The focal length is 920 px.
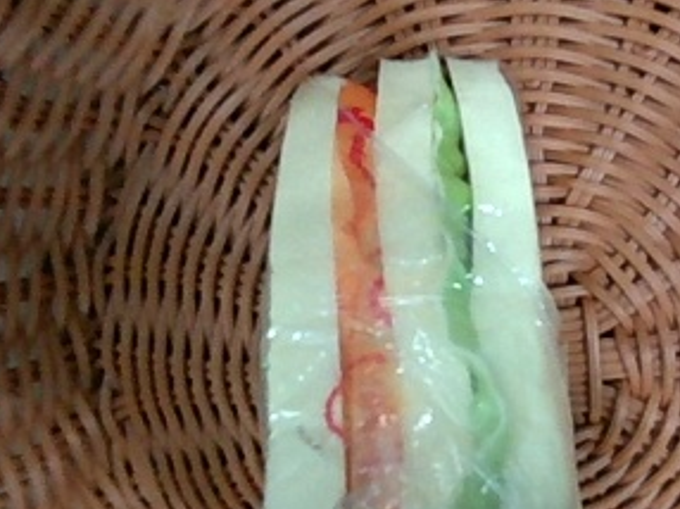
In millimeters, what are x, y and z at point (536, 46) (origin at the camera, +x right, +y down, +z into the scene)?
(45, -48, 208)

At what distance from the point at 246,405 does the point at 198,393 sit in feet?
0.040

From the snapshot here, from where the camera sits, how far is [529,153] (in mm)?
209

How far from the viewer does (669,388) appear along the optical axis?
0.686 ft

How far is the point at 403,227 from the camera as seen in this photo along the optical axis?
167 mm

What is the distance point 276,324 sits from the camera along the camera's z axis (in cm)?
16.2

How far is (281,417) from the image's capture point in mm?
153

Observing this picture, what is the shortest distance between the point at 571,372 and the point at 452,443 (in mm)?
78

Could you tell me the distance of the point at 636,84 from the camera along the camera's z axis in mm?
203

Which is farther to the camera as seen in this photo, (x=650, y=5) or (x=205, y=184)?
(x=205, y=184)

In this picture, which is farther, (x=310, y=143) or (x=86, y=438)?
(x=86, y=438)

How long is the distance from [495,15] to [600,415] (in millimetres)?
98

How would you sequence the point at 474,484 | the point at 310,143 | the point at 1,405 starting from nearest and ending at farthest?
the point at 474,484
the point at 310,143
the point at 1,405

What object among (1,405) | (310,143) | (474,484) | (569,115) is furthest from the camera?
(1,405)

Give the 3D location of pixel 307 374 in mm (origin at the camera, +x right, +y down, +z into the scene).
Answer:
(-5, 20, 156)

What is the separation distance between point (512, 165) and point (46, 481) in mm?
139

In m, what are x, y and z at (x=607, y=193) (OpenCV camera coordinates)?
(0.062, -0.014, 0.208)

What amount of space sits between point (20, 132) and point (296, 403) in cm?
10.2

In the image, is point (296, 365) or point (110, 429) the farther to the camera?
point (110, 429)

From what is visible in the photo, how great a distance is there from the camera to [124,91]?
0.753 ft

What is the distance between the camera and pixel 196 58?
22.8 cm

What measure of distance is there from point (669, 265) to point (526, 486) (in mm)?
84

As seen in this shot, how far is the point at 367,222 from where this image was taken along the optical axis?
0.168m
